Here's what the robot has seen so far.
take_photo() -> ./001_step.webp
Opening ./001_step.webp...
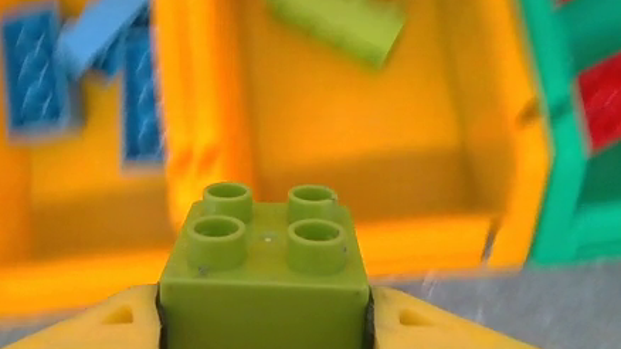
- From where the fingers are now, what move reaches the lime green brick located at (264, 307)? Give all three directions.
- 0.2 centimetres to the left, 1.0 centimetres up and 0.7 centimetres back
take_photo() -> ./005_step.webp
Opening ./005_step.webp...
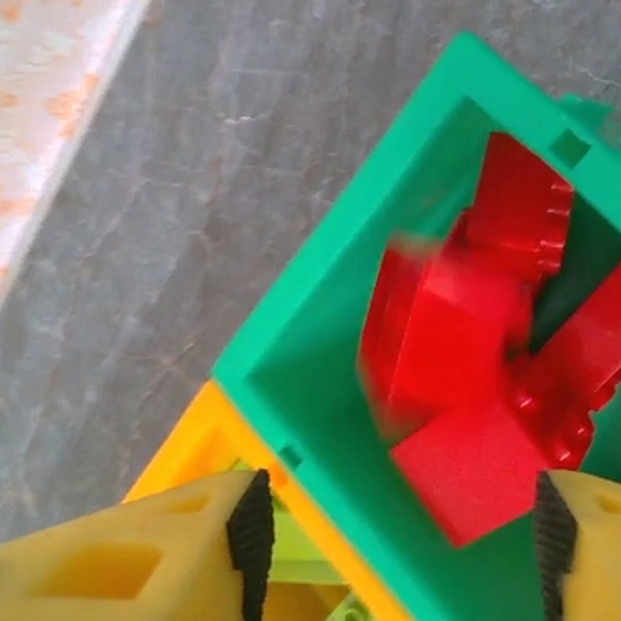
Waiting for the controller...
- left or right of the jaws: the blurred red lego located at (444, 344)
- right
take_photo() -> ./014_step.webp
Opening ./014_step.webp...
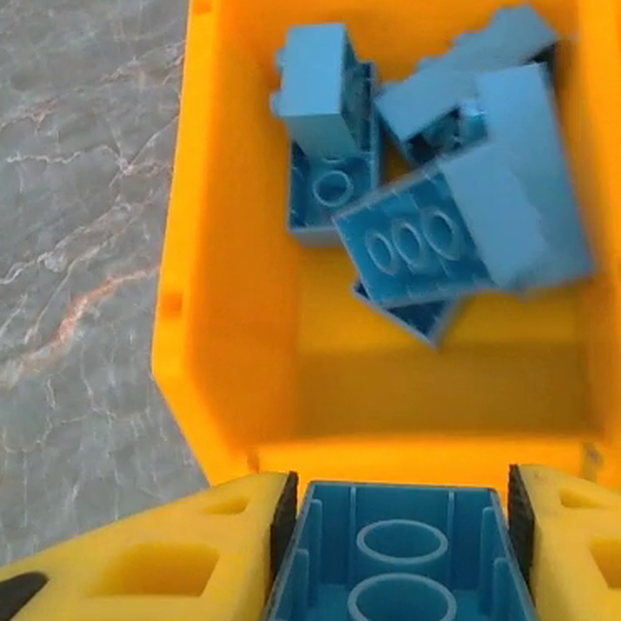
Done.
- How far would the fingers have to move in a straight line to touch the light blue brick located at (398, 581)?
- approximately 2.5 centimetres
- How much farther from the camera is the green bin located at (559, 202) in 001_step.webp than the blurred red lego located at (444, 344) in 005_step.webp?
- 3.4 centimetres
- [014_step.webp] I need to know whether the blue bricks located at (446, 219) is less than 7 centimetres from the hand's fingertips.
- no
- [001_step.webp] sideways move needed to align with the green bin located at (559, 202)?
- 10.2 centimetres to the right
